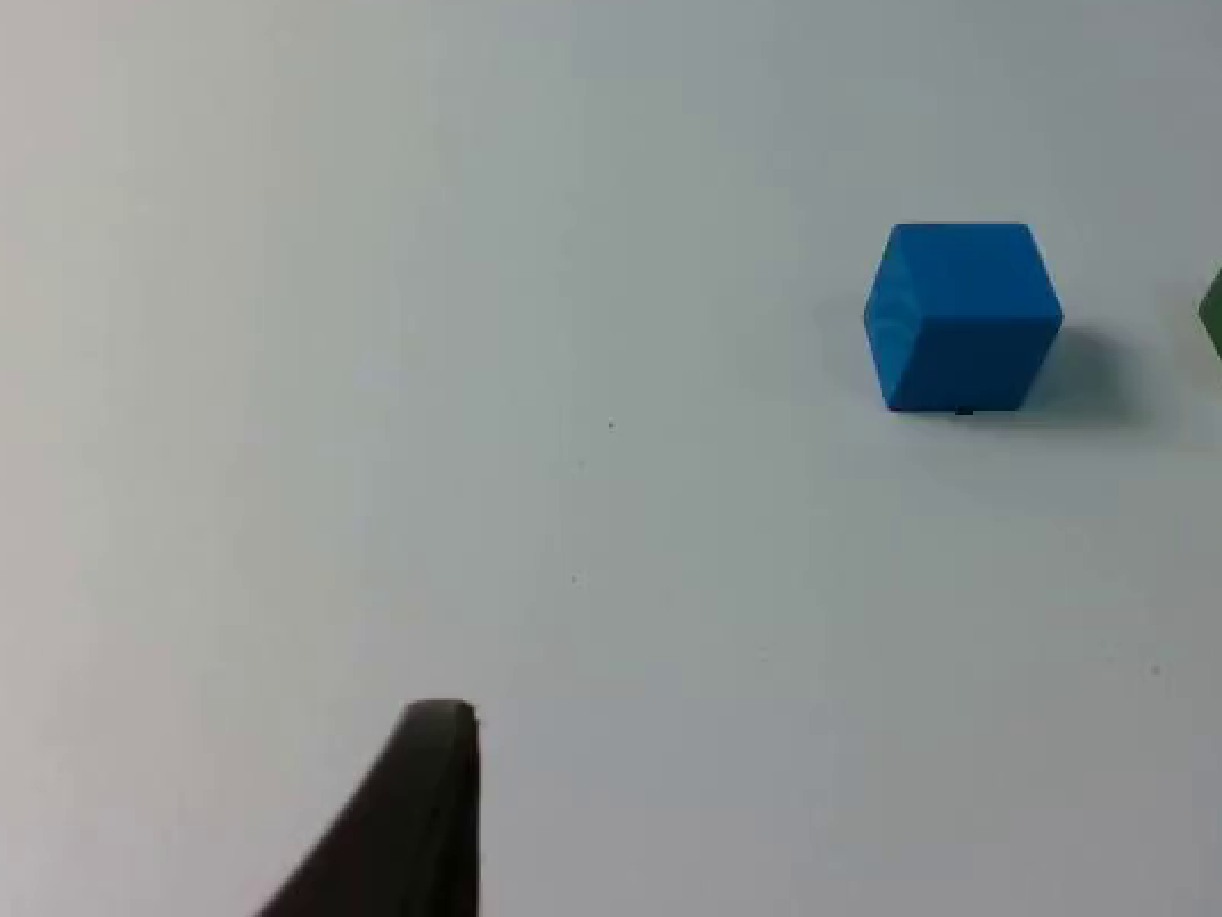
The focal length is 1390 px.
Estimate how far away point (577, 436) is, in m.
0.507
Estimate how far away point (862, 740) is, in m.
0.435
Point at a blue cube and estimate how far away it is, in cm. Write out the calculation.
Position in the image: (963, 313)
Endpoints: (865, 317), (1061, 317)
Span in the image = 1061 - 865 = 196 px
Real span: about 7.4 cm
Distance = focal length * real span / span in the image = 1390 * 7.4 / 196 = 52.5 cm
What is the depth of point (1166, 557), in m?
0.487
